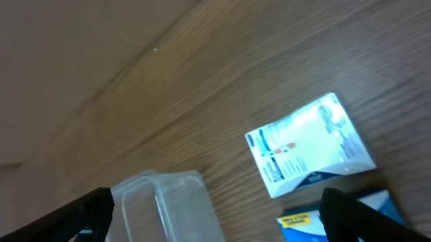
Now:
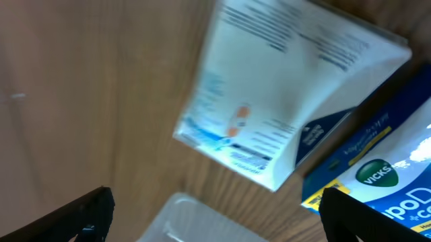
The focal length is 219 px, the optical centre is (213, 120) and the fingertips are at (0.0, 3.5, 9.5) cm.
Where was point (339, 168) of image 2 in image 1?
[316, 206]
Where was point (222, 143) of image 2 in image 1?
[267, 153]
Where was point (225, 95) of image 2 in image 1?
[290, 132]
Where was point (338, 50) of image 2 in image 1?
[350, 147]
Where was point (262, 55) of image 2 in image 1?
[319, 128]
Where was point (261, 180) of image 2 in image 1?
[269, 188]
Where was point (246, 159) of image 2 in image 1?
[272, 170]
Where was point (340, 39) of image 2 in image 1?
[353, 144]
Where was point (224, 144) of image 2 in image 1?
[268, 154]
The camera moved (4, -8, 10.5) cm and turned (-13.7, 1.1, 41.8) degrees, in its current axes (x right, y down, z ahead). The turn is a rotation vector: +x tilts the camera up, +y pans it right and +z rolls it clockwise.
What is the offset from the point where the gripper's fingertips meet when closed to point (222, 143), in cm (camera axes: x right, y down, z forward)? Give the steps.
Match in image 1: (267, 153)
Lens distortion: small
With the camera's turn undone = (267, 153) rotated by (13.7, -1.1, -41.8) degrees = (253, 61)
Parallax in y = 61 - 143 = -82 px
Pixels from centre = 61 - 120 = -59 px
Depth = (focal length * move down - pixels from centre * move ahead) / parallax = (219 * (-8) - (-59) * 10.5) / (-82) = (-1752 - (-619.5)) / (-82) = -1132.5 / (-82) = 13.8 cm
Right of the camera = (x - centre x) * depth / focal length = (222 - 213) * 13.8 / 219 = 0.6 cm
Down from the camera = (y - centre y) * depth / focal length = (143 - 120) * 13.8 / 219 = 1.4 cm
From the fingertips = (right, down, depth) - fingertips = (0.6, 1.4, 13.8) - (0.0, 3.5, 9.5) = (0.6, -2.1, 4.3) cm
If I closed now, would that point be between the fingertips? no
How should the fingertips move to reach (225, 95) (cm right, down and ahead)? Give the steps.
Match in image 1: (290, 132)
Lens distortion: small
With the camera's turn undone = (290, 132) rotated by (13.7, -1.1, -41.8) degrees = (258, 28)
Parallax in y = 28 - 95 = -67 px
Pixels from centre = 28 - 120 = -92 px
Depth = (focal length * move down - pixels from centre * move ahead) / parallax = (219 * (-8) - (-92) * 10.5) / (-67) = (-1752 - (-966)) / (-67) = -786 / (-67) = 11.7 cm
Right of the camera = (x - centre x) * depth / focal length = (225 - 213) * 11.7 / 219 = 0.6 cm
Down from the camera = (y - centre y) * depth / focal length = (95 - 120) * 11.7 / 219 = -1.3 cm
From the fingertips = (right, down, depth) - fingertips = (0.6, -1.3, 11.7) - (0.0, 3.5, 9.5) = (0.6, -4.8, 2.2) cm
If I closed now, would that point be between the fingertips? no
